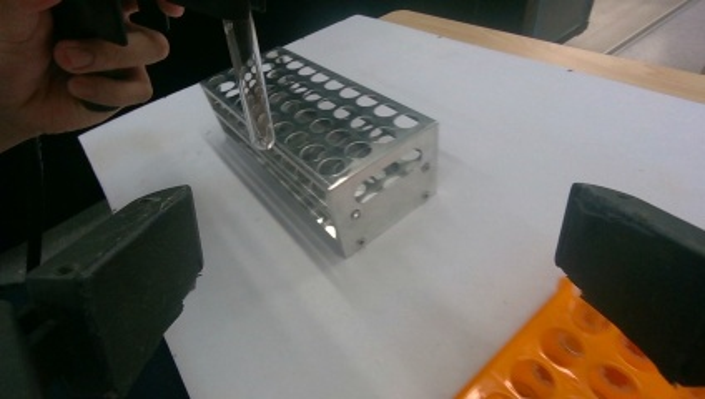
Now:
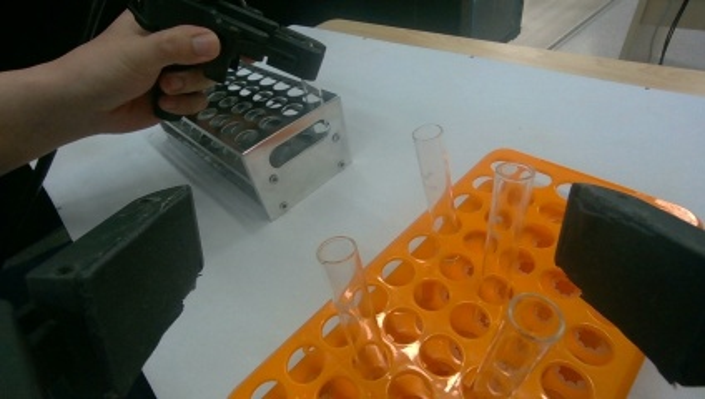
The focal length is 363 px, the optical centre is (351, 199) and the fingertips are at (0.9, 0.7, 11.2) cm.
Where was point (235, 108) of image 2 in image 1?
[314, 126]
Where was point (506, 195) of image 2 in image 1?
out of view
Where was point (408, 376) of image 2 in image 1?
out of view
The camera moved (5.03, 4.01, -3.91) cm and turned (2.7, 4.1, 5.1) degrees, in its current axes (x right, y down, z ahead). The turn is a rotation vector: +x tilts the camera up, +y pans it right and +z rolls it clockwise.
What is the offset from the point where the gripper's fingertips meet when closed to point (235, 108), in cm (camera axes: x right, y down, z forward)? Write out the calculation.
In image 1: (314, 126)
Lens distortion: small
Corrected for the turn = (314, 126) rotated by (-2.7, -4.1, -5.1) degrees = (282, 148)
Disparity in x = 282 - 235 = 47 px
Pixels from centre = 282 - 351 = -69 px
Depth = (focal length * move right - pixels from centre * move ahead) / disparity = (363 * 5.03 - (-69) * (-3.91)) / 47 = (1825.89 - 269.79) / 47 = 1556.1 / 47 = 33.1 cm
Right of the camera = (x - centre x) * depth / focal length = (235 - 351) * 33.1 / 363 = -10.6 cm
Down from the camera = (y - centre y) * depth / focal length = (108 - 199) * 33.1 / 363 = -8.3 cm
Offset = (right, down, depth) - fingertips = (-10.6, -8.3, 33.1) - (0.9, 0.7, 11.2) = (-11.5, -9.0, 21.9) cm
Between the fingers? no
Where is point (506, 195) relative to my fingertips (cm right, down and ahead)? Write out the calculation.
In image 1: out of view, so can't triangulate
Estimated depth ≈ 14.8 cm
Right of the camera = (x - centre x) * depth / focal length = (506 - 351) * 14.8 / 363 = 6.3 cm
Down from the camera = (y - centre y) * depth / focal length = (195 - 199) * 14.8 / 363 = -0.2 cm
Offset = (right, down, depth) - fingertips = (6.3, -0.2, 14.8) - (0.9, 0.7, 11.2) = (5.4, -0.9, 3.6) cm
Between the fingers? no
